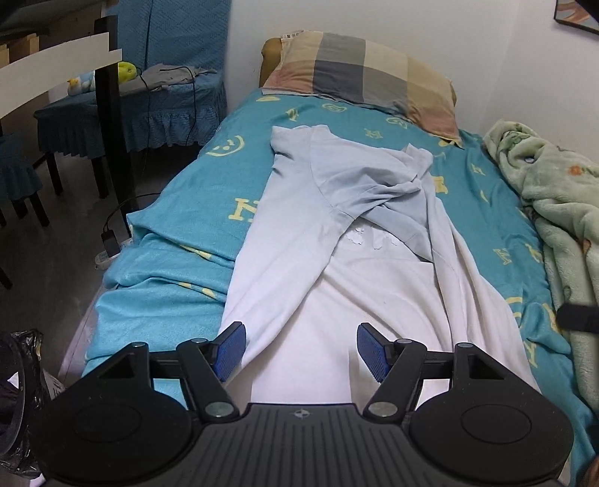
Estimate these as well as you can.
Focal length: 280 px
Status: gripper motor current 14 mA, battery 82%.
> Tell me the distance between the camera and the checked pillow @ column 367, row 71. A rough figure will do. Answer in a sentence.
From where the picture was taken, the checked pillow @ column 367, row 71 is about 80 centimetres away.
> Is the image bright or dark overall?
Bright
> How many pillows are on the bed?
There is one pillow on the bed.
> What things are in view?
A bed with a patterned sheet, a checked pillow, a pale long-sleeved garment, a green blanket, cloth-covered furniture, a bin with a black bag and a black gripper are in view.
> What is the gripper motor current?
14 mA
> Estimate the depth separation of the surface at column 394, row 130 relative to the bed @ column 179, row 209. A rough figure will do. Answer in a sentence.
The depth of the surface at column 394, row 130 minus the depth of the bed @ column 179, row 209 comes out to 36 centimetres.
> Guess how far the white long-sleeved garment @ column 337, row 284 is from the lens. A rough figure will do. Answer in a sentence.
In camera coordinates, the white long-sleeved garment @ column 337, row 284 has a depth of 24 centimetres.
